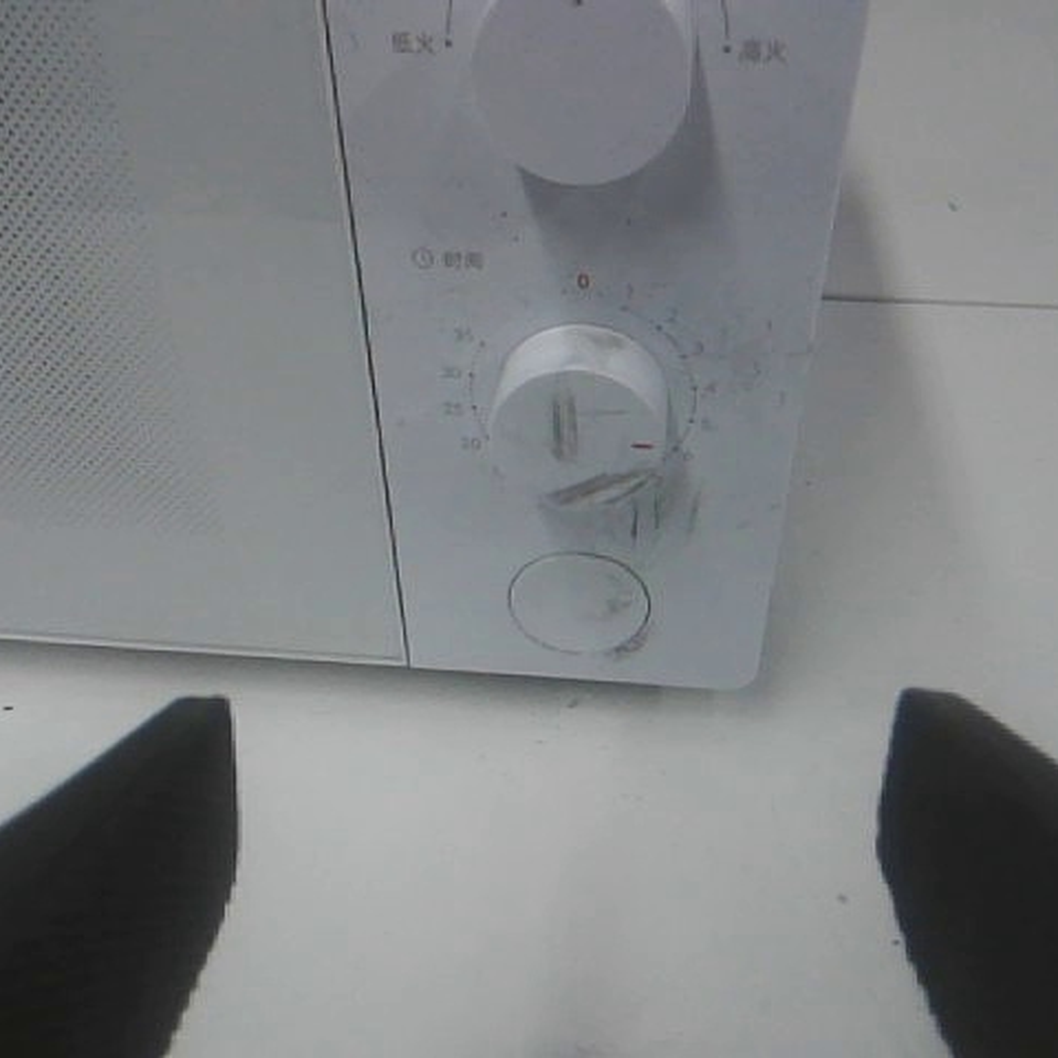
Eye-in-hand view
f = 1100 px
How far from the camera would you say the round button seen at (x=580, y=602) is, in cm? 27.6 centimetres
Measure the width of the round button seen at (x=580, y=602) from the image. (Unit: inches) 1.4 inches
